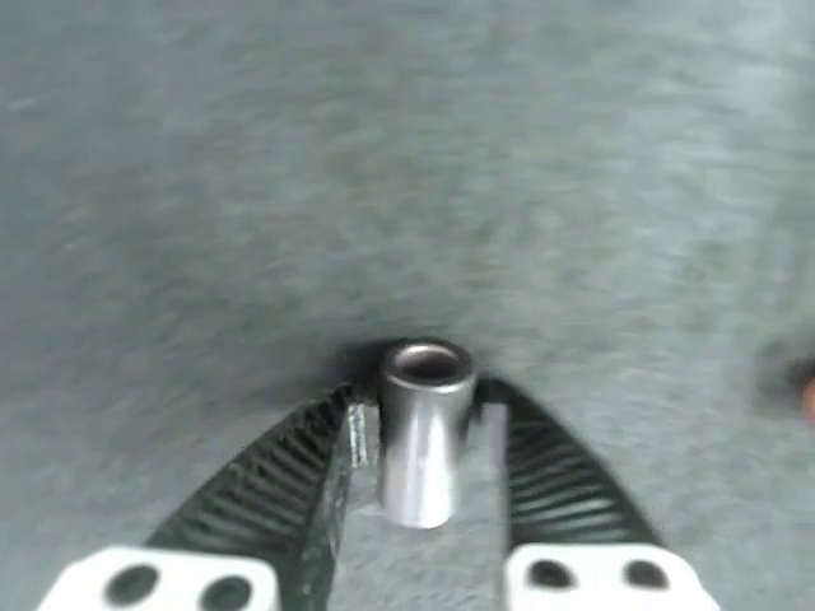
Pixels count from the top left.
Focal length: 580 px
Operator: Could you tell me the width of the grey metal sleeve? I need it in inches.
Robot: Roughly 0.7 inches
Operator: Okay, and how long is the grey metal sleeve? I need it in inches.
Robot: Roughly 1.7 inches
